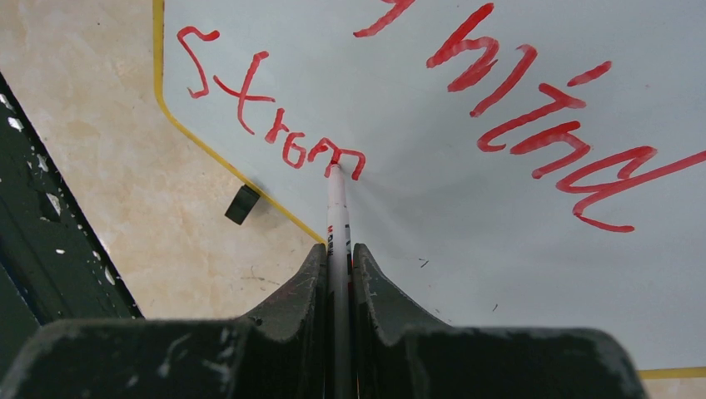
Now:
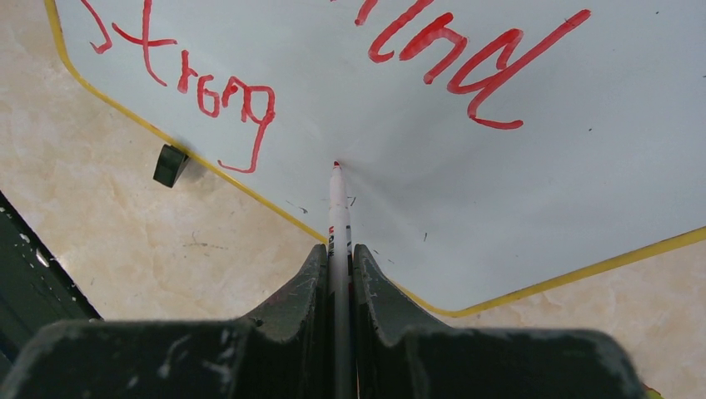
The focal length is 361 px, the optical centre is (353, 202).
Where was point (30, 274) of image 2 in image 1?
[97, 290]
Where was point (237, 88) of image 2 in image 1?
[327, 148]
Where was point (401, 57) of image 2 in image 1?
[512, 150]
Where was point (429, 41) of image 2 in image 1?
[547, 141]
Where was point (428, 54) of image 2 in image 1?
[542, 152]
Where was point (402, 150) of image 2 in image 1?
[490, 228]
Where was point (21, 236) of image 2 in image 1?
[93, 253]
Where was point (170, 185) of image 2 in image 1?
[239, 223]
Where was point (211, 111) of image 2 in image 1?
[294, 163]
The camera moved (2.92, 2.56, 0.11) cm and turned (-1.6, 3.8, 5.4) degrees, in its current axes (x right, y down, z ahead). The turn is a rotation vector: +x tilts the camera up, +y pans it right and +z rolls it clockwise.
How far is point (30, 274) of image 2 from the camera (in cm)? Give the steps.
Same point in image 1: (97, 290)
Lens distortion: small
Corrected for the turn = (97, 290) rotated by (1.6, -3.8, -5.4) degrees = (71, 309)
Parallax in x = 71 - 30 = 41 px
Pixels from centre = 71 - 353 = -282 px
Depth = (focal length · move right - pixels from centre · move ahead) / parallax = (361 · 2.92 - (-282) · 0.11) / 41 = (1054.12 - (-31.02)) / 41 = 1085.14 / 41 = 26.5 cm
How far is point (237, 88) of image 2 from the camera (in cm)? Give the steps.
Same point in image 1: (327, 148)
Lens distortion: small
Corrected for the turn = (327, 148) rotated by (1.6, -3.8, -5.4) degrees = (297, 141)
Parallax in x = 297 - 237 = 60 px
Pixels from centre = 297 - 353 = -56 px
Depth = (focal length · move right - pixels from centre · move ahead) / parallax = (361 · 2.92 - (-56) · 0.11) / 60 = (1054.12 - (-6.16)) / 60 = 1060.28 / 60 = 17.7 cm
